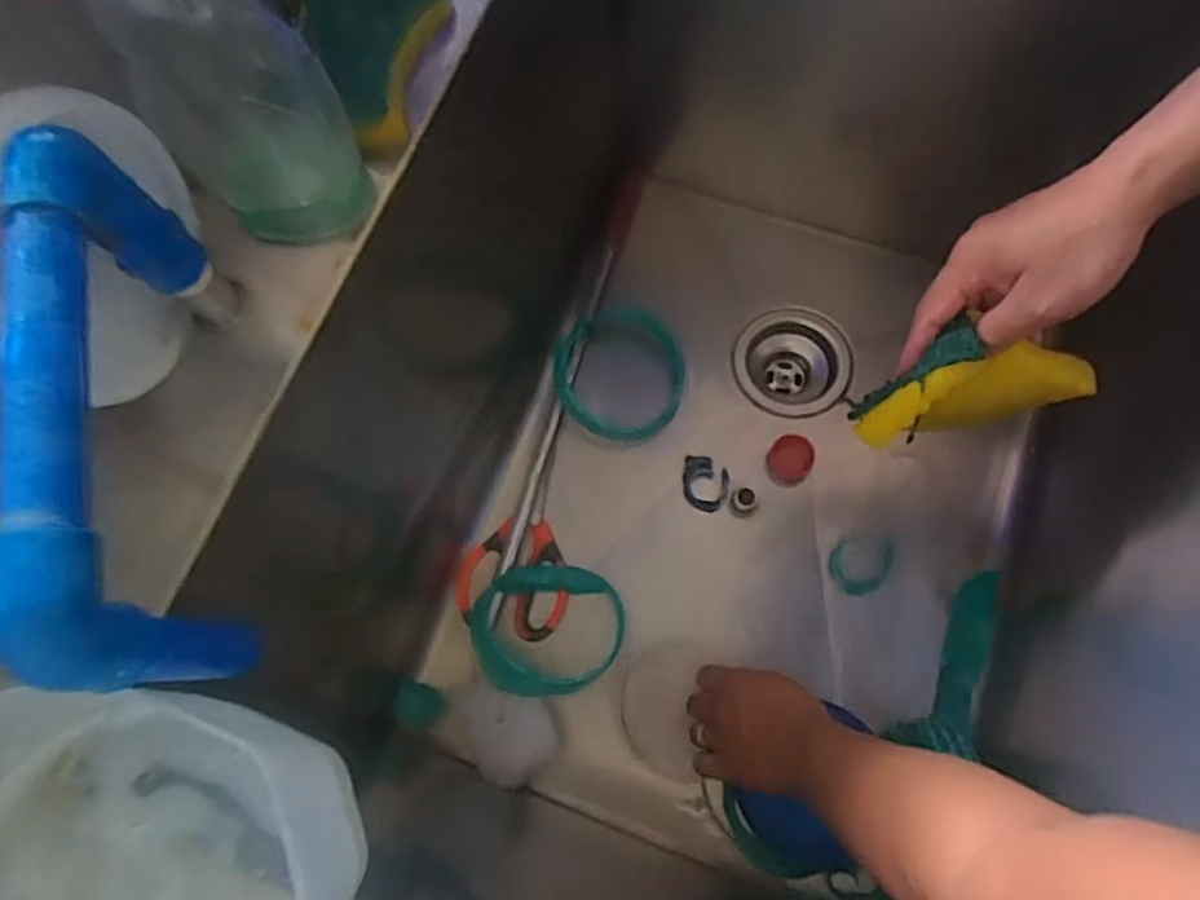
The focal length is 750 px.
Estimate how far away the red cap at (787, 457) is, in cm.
69.9
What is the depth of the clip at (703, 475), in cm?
70.3
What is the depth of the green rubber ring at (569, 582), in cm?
63.9
